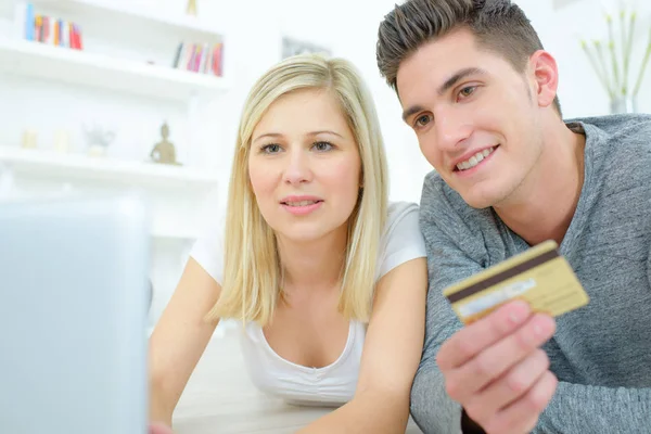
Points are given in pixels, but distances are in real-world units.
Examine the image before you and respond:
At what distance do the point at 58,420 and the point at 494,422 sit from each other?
1.58 feet

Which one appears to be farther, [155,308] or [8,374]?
[155,308]

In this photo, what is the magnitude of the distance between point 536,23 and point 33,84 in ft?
10.6

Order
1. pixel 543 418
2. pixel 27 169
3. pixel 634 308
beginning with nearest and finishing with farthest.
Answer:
pixel 543 418
pixel 634 308
pixel 27 169

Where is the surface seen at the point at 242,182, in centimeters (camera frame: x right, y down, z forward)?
(-20, -8, 137)

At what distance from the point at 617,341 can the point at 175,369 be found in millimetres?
891

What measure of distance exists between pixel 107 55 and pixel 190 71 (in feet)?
1.59

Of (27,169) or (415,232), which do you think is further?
(27,169)

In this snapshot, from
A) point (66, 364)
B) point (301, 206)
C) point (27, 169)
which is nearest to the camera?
point (66, 364)

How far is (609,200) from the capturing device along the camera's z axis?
3.32 ft

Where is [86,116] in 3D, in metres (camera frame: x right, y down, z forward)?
(-1.39, -0.58, 3.22)

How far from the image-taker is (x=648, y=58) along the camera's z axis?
3.10 meters

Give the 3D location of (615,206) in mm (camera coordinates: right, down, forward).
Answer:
(523, -19, 997)

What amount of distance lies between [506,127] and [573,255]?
275 millimetres

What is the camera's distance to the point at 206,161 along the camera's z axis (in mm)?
3635

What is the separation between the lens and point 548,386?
606mm

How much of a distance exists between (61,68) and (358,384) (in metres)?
2.72

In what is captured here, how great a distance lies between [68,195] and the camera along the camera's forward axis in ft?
1.20

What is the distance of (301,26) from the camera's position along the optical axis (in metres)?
3.93

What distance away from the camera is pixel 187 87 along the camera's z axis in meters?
3.32

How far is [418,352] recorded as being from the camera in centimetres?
105

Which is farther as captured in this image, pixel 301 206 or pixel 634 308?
pixel 301 206

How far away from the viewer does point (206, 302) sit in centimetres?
132
